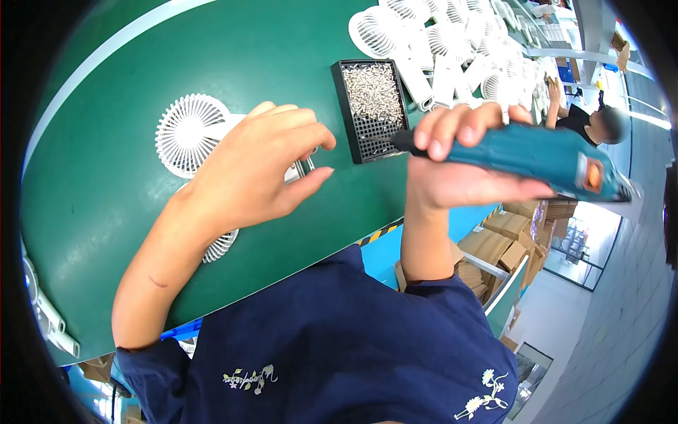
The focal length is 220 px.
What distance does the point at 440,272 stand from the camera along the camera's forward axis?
30.9 cm

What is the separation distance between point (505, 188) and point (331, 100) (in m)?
0.219

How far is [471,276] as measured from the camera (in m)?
1.111

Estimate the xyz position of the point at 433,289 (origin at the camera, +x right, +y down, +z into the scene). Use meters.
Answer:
(0.128, 0.116, 0.306)

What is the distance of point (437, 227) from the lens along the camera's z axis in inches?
8.96

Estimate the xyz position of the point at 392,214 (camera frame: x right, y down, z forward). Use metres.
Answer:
(0.064, 0.000, 0.334)

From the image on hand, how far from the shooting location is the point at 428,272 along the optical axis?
0.309 meters

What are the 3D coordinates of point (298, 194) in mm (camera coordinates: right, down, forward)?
(-45, -17, 180)

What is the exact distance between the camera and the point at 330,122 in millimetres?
253

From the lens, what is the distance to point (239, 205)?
143 mm

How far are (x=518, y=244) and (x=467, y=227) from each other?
1.749 ft

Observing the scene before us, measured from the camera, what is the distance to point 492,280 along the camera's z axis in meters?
1.424

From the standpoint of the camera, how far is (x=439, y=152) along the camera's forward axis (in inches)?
5.88

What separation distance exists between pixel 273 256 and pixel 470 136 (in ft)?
0.824

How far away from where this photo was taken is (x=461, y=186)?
151mm

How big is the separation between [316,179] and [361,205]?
122 millimetres
